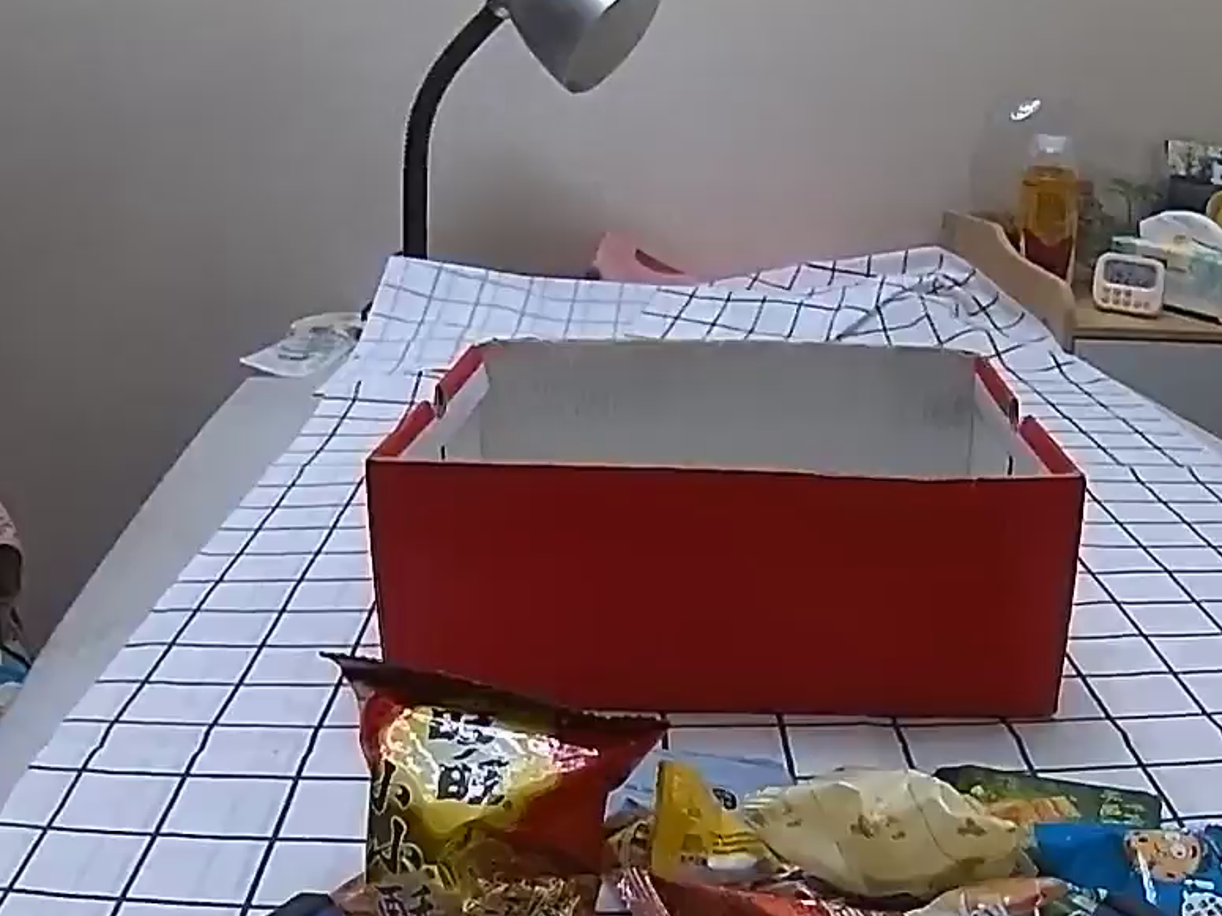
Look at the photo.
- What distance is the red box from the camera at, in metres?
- Depth: 0.445 m.
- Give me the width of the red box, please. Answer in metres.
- 0.277 m
